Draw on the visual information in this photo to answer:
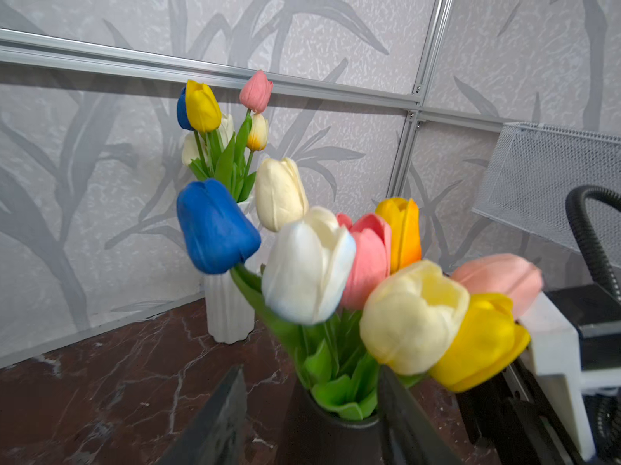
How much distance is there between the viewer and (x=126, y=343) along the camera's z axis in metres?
0.43

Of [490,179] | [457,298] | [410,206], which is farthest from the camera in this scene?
[490,179]

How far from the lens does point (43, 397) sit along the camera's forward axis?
351mm

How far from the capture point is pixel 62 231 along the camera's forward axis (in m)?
0.39

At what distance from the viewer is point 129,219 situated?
1.447 feet

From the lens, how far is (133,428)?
1.089 feet

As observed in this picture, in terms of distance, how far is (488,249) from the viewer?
2.236ft

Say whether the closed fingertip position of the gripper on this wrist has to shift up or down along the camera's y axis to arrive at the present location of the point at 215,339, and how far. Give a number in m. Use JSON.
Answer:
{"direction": "down", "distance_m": 0.121}

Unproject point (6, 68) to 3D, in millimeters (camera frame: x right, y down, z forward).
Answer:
(-350, -177, 300)

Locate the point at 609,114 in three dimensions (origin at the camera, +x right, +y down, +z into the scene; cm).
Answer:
(55.7, -20.6, 48.3)

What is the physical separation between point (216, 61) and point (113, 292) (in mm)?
416

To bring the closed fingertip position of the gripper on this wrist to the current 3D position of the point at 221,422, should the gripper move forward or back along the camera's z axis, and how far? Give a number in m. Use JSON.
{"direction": "back", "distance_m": 0.023}

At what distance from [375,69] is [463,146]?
11.69 inches

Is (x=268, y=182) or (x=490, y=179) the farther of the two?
(x=490, y=179)

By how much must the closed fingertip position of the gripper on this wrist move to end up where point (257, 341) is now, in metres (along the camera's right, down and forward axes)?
(-0.093, 0.130, 0.370)

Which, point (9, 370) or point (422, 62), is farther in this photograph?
point (422, 62)

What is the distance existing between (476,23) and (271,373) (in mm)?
834

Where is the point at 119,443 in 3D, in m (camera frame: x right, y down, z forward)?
(-0.232, 0.240, 0.318)

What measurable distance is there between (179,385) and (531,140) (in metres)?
0.78

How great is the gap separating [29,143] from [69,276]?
194 millimetres

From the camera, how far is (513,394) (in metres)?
0.18

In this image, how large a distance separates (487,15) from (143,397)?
37.79 inches

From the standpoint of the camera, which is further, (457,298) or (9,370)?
(9,370)

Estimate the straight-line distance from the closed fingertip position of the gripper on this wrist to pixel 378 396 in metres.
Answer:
0.02

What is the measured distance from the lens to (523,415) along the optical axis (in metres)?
0.16

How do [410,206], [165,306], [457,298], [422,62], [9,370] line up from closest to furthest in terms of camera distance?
[457,298], [410,206], [9,370], [165,306], [422,62]

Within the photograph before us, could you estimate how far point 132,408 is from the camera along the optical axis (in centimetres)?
35.1
